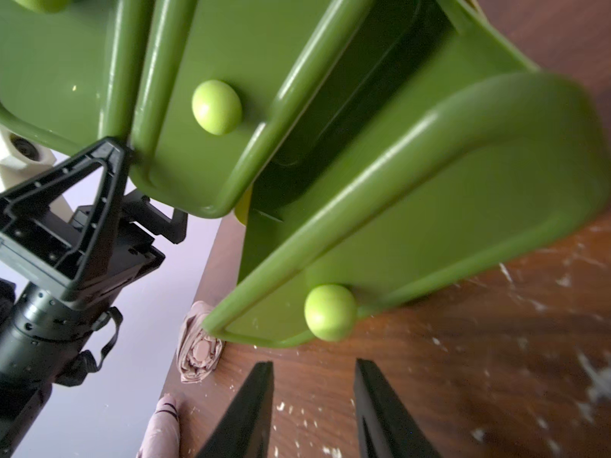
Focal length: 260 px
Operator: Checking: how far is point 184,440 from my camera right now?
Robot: roughly 32.4 centimetres
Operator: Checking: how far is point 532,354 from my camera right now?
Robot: roughly 8.6 centimetres
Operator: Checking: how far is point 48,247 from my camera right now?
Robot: roughly 15.2 centimetres
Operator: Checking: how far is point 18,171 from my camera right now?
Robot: roughly 19.3 centimetres
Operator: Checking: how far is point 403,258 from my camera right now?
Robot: roughly 9.7 centimetres
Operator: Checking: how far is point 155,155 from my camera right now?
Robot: roughly 16.0 centimetres
